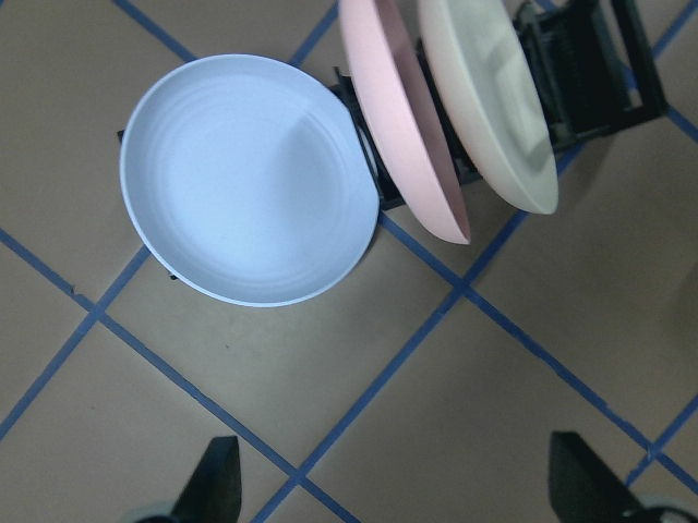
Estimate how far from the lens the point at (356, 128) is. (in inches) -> around 15.5 inches
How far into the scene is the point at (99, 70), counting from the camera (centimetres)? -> around 42.0 centimetres
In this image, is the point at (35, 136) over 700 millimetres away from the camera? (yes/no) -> no
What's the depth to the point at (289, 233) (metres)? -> around 0.420 metres
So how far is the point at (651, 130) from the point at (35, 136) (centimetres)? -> around 51.9 centimetres
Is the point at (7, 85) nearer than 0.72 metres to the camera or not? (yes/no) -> yes
